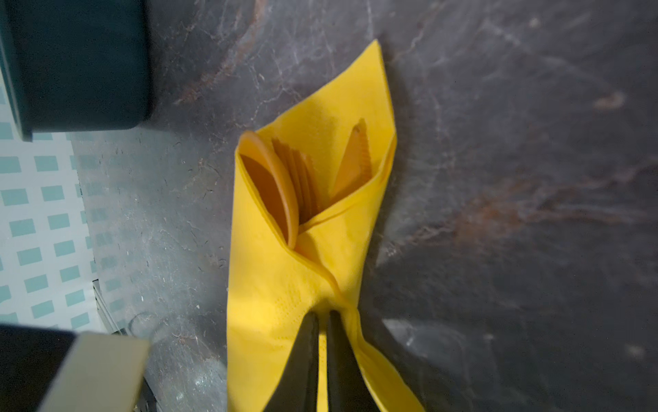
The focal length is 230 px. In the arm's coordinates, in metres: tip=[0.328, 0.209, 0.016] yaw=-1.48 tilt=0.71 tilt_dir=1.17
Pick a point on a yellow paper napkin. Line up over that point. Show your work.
Yellow paper napkin: pixel (271, 285)
Where the gripper would land: (330, 319)
Error right in the image ~ -0.021 m
Error up in the image ~ 0.015 m
Image right, in the arm's axes = (cos(yaw), sin(yaw)) = (cos(-1.48), sin(-1.48)) = (0.091, -0.996)
Image up, in the arm's axes = (-sin(yaw), cos(yaw)) = (0.996, 0.091)
Move = error right * image right + error up * image up = -0.021 * (0.091, -0.996) + 0.015 * (0.996, 0.091) = (0.013, 0.022) m
New position = tip + move = (0.328, 0.209) + (0.013, 0.022) = (0.341, 0.231) m
Distance to move = sqrt(0.013**2 + 0.022**2) = 0.026 m
Already lined up (within 0.02 m)? 0.026 >= 0.02, so no
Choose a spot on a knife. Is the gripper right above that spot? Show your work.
Knife: pixel (354, 164)
Where the gripper would land: (330, 319)
Error right in the image ~ 0.014 m
Error up in the image ~ 0.063 m
Image right, in the arm's axes = (cos(yaw), sin(yaw)) = (cos(-1.48), sin(-1.48)) = (0.091, -0.996)
Image up, in the arm's axes = (-sin(yaw), cos(yaw)) = (0.996, 0.091)
Move = error right * image right + error up * image up = 0.014 * (0.091, -0.996) + 0.063 * (0.996, 0.091) = (0.064, -0.008) m
New position = tip + move = (0.328, 0.209) + (0.064, -0.008) = (0.392, 0.201) m
Distance to move = sqrt(0.064**2 + (-0.008)**2) = 0.064 m
Lined up (within 0.02 m)? 0.064 >= 0.02, so no
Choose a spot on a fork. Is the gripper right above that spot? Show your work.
Fork: pixel (302, 179)
Where the gripper would land: (330, 319)
Error right in the image ~ -0.007 m
Error up in the image ~ 0.058 m
Image right, in the arm's axes = (cos(yaw), sin(yaw)) = (cos(-1.48), sin(-1.48)) = (0.091, -0.996)
Image up, in the arm's axes = (-sin(yaw), cos(yaw)) = (0.996, 0.091)
Move = error right * image right + error up * image up = -0.007 * (0.091, -0.996) + 0.058 * (0.996, 0.091) = (0.057, 0.012) m
New position = tip + move = (0.328, 0.209) + (0.057, 0.012) = (0.385, 0.221) m
Distance to move = sqrt(0.057**2 + 0.012**2) = 0.058 m
Lined up (within 0.02 m)? 0.058 >= 0.02, so no
